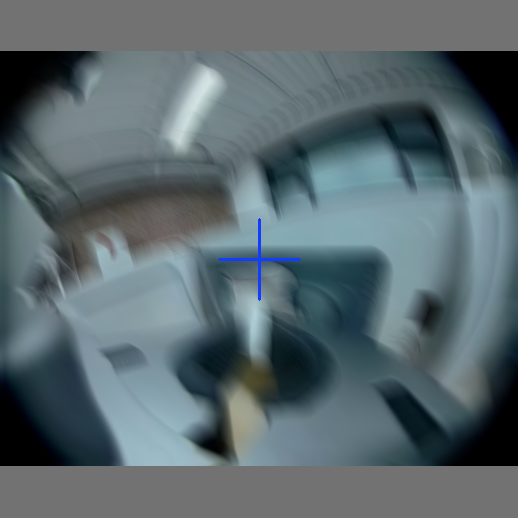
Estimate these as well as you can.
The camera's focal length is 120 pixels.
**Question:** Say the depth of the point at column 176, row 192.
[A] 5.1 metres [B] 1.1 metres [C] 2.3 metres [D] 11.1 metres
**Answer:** C

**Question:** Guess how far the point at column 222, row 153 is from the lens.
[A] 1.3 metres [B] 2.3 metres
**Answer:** B

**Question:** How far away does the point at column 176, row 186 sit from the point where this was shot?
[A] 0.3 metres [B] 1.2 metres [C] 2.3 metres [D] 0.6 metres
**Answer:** C

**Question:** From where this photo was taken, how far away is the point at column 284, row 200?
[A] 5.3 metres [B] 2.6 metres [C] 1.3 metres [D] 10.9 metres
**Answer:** B

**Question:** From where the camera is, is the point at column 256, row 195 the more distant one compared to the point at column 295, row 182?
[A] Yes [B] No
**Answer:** A

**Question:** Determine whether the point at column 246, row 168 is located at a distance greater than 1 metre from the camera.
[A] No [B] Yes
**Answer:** B

